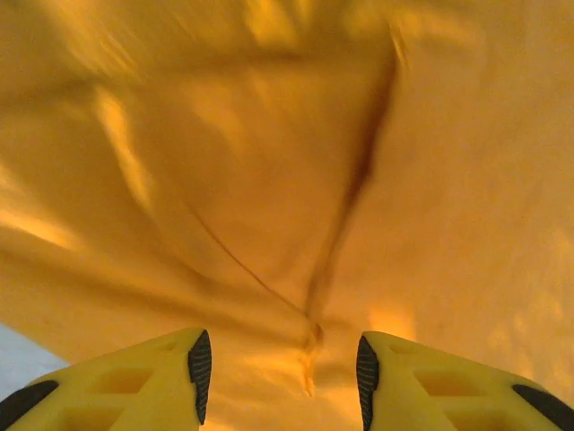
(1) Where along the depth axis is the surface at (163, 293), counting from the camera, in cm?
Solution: 13.9 cm or so.
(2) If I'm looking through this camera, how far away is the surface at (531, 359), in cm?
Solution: The depth is 25.8 cm.
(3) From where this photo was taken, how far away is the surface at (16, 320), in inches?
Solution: Roughly 4.8 in from the viewpoint.
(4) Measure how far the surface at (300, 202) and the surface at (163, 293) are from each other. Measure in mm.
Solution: My estimate is 65 mm.
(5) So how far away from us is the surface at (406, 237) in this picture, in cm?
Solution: Roughly 16.3 cm.
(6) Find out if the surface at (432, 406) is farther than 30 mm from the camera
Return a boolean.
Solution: True
